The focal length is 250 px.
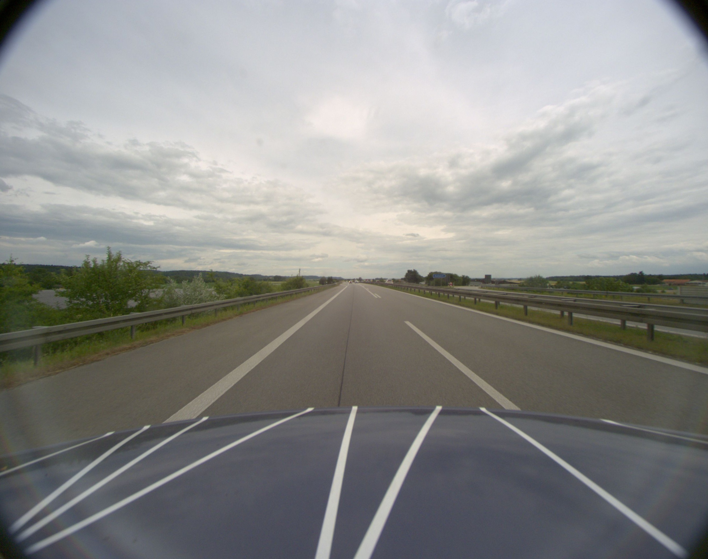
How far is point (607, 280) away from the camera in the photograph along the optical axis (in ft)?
123

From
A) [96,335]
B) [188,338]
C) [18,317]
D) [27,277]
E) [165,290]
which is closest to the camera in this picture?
[96,335]

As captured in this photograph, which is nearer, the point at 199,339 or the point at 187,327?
the point at 199,339

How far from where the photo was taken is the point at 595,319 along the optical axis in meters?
6.32

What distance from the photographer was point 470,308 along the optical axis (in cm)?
1293

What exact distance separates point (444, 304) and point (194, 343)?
1349 cm

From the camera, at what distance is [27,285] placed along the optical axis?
9139 mm

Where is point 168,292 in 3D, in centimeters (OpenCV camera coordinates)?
(-1045, 59, 1388)

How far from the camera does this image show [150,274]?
11782 millimetres

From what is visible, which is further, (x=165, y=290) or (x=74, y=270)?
(x=165, y=290)

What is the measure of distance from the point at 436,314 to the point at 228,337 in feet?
28.0

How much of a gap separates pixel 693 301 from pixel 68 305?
33896 mm

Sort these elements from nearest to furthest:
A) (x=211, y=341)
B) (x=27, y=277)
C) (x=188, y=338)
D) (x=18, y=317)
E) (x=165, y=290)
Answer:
(x=211, y=341), (x=188, y=338), (x=18, y=317), (x=27, y=277), (x=165, y=290)

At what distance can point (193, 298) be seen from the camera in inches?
601

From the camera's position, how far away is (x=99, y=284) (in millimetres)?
9881

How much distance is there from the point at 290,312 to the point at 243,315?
2405 mm

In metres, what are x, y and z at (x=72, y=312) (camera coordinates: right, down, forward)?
(-11.17, 1.21, 9.82)

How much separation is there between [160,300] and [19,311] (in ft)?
13.7

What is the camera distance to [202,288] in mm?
15694

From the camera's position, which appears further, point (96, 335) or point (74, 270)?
point (74, 270)

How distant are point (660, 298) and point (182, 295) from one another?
3257 cm

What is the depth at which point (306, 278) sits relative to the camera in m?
46.4

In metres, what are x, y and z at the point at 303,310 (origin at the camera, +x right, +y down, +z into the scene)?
(-2.85, 1.55, 13.74)
